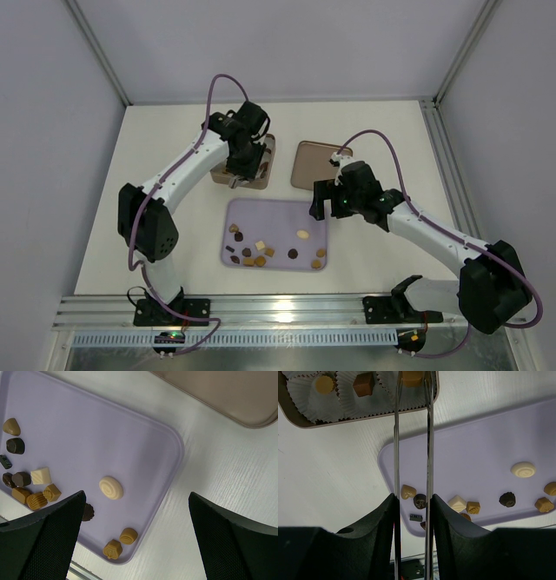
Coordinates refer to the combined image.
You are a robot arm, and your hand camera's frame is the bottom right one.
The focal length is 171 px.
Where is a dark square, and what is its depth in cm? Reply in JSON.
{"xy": [363, 383], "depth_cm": 20.2}
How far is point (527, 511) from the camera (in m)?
0.344
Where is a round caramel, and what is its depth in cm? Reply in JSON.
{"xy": [323, 384], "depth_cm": 21.8}
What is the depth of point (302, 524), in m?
0.376
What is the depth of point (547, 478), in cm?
30.3
